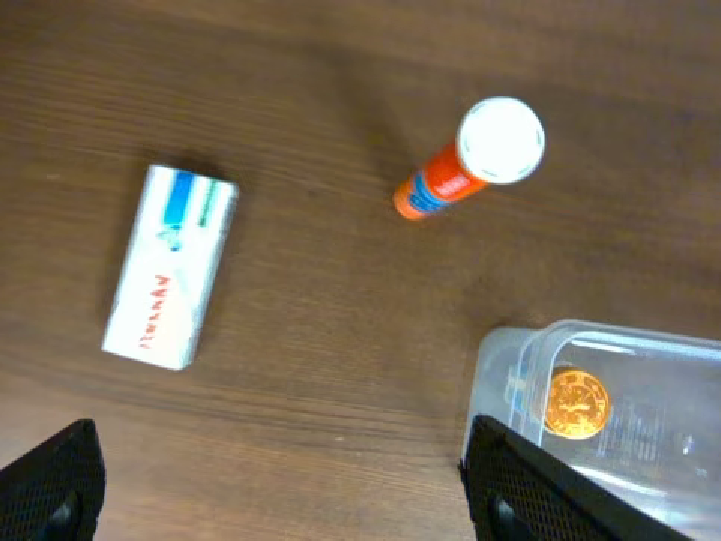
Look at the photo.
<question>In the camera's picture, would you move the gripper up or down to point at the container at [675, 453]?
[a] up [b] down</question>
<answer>b</answer>
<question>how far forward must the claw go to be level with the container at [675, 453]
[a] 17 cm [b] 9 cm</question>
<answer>a</answer>
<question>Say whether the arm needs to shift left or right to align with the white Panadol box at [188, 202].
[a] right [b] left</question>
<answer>b</answer>
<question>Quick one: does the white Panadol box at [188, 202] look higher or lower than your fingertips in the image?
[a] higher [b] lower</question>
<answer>a</answer>
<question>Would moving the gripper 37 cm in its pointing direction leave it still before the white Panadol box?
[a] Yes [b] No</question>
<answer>b</answer>
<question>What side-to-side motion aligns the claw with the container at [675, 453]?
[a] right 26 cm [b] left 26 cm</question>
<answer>a</answer>
